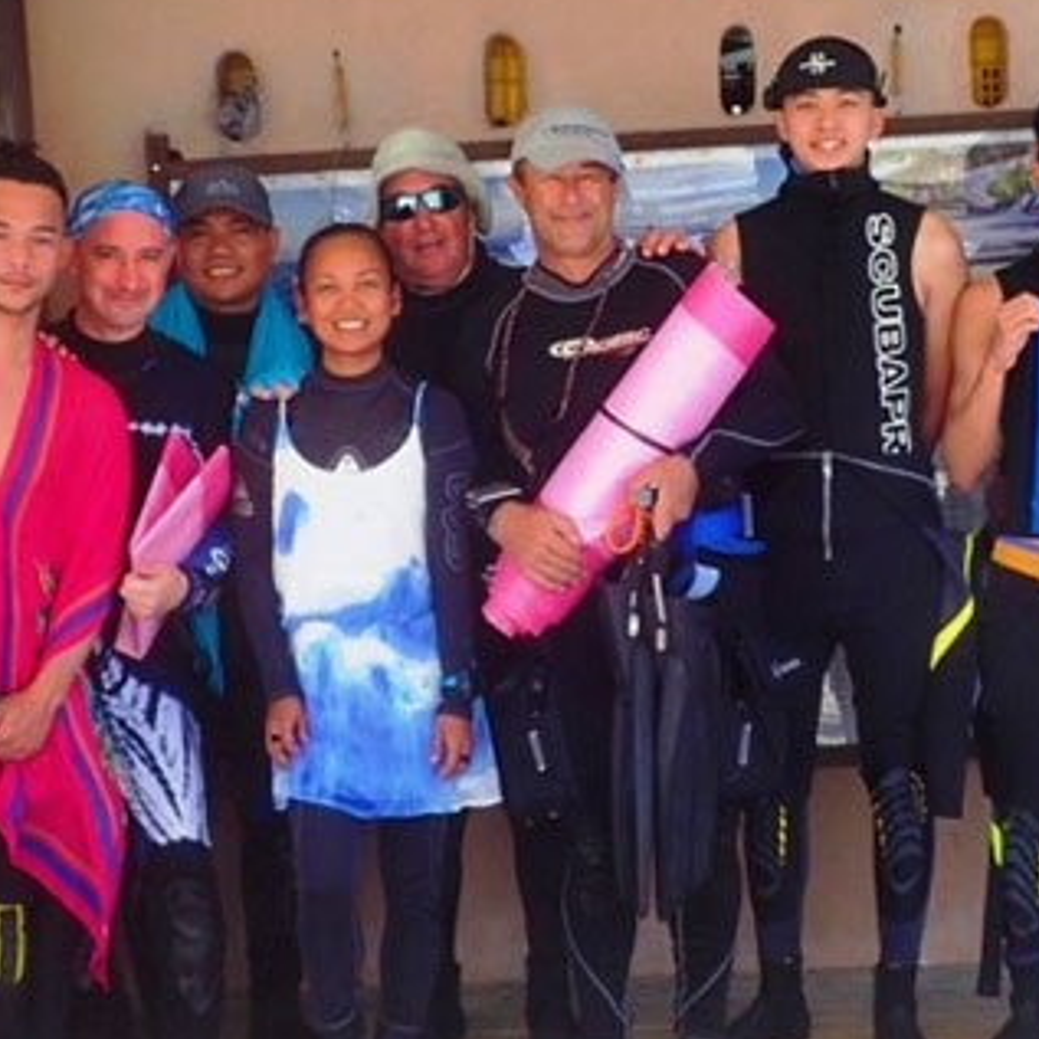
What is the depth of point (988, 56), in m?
5.164
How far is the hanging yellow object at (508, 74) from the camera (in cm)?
516.4
